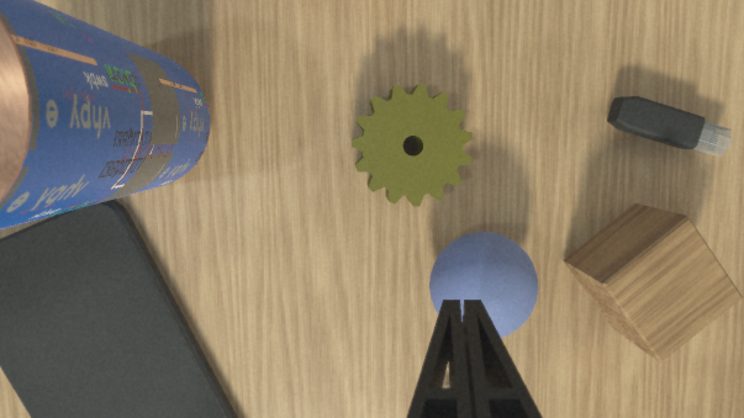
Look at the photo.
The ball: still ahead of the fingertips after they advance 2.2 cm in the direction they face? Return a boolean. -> true
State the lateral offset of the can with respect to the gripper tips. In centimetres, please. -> 7.8 to the left
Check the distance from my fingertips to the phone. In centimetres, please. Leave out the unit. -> 16.1
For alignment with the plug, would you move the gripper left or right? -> right
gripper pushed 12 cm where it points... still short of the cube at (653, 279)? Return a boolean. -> false
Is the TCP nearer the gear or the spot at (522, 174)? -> gear
